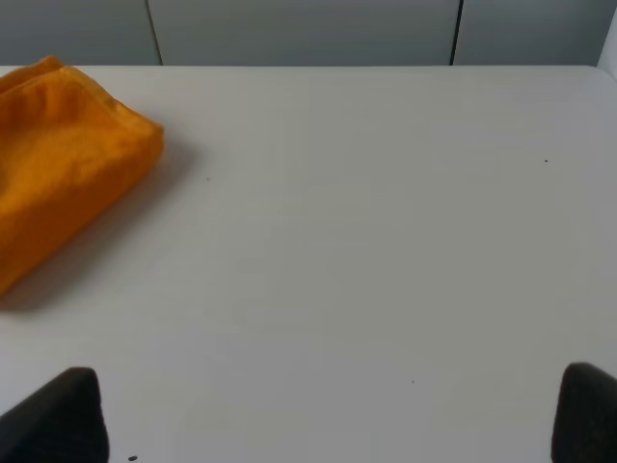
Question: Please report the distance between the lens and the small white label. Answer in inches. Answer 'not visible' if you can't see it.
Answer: not visible

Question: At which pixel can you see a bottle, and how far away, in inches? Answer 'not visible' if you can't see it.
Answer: not visible

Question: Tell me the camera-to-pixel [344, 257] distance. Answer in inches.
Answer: approx. 18.7in

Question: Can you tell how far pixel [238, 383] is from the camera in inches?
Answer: approx. 15.9in

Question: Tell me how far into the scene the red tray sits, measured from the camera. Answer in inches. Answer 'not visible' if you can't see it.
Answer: not visible

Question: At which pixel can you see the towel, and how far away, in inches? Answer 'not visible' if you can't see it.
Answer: [63, 155], 19.8in

